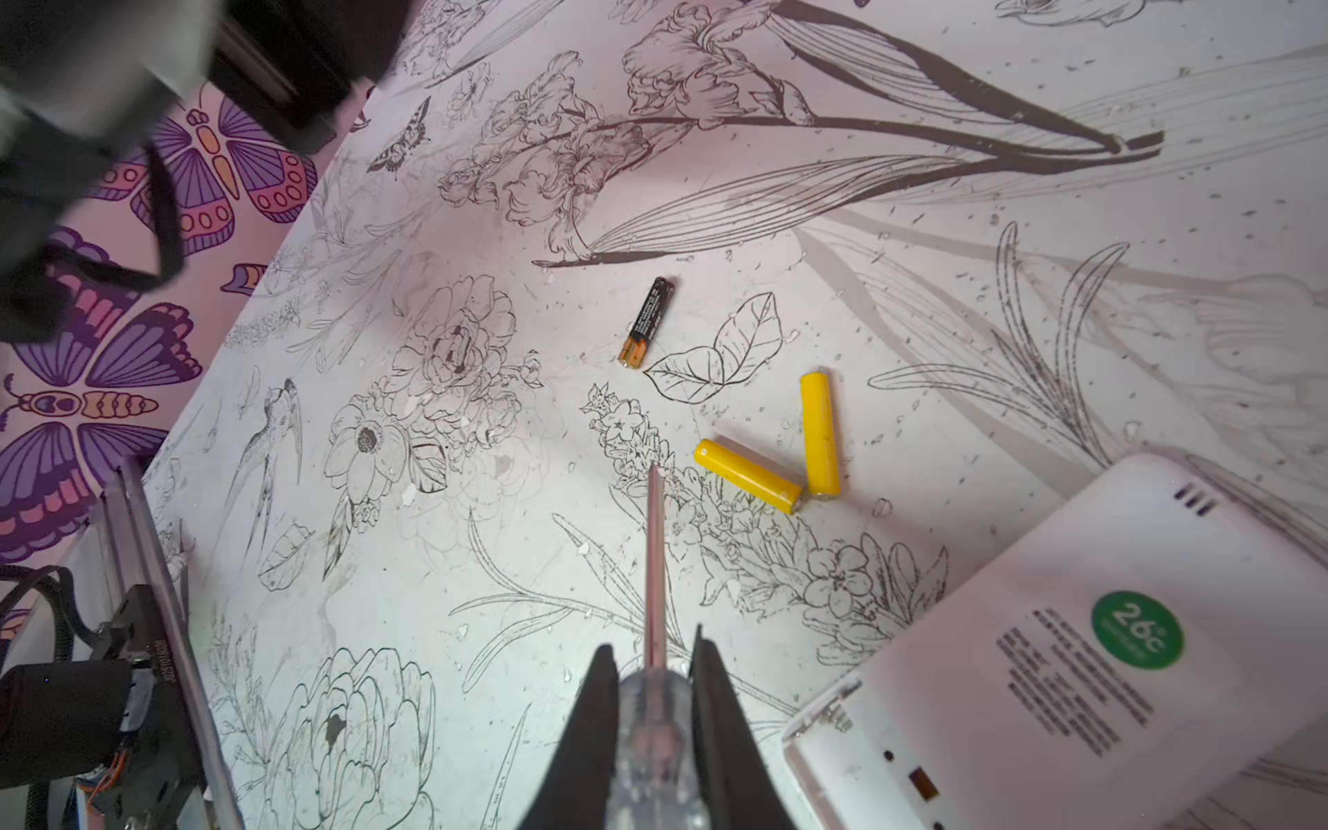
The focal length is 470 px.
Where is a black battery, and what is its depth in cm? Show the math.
Pixel: (647, 324)
Edge pixels: (626, 365), (667, 279)
Size in the image = √((667 - 626)² + (365 - 279)²) = 95 px
Physical size ≈ 4.3 cm
Distance = focal length × physical size / size in the image = 470 × 4.3 / 95 = 21.3 cm
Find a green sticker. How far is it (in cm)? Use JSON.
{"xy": [1138, 631], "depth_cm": 10.9}
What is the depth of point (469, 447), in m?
0.262
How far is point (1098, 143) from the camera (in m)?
0.161
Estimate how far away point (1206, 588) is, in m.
0.107
